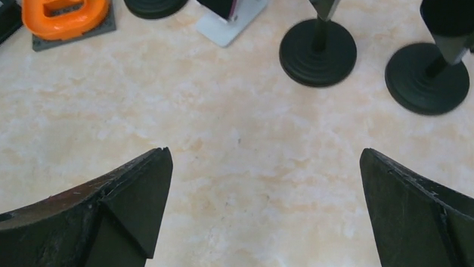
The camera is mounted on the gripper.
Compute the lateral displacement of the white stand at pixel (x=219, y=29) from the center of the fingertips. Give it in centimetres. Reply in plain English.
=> Compared with the fingertips, the white stand at pixel (x=219, y=29) sits off to the side by 7.6 cm left.
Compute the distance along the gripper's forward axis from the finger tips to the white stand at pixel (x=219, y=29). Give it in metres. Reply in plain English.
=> Along the gripper's pointing direction, the white stand at pixel (x=219, y=29) lies ahead of the fingertips by 0.337 m.
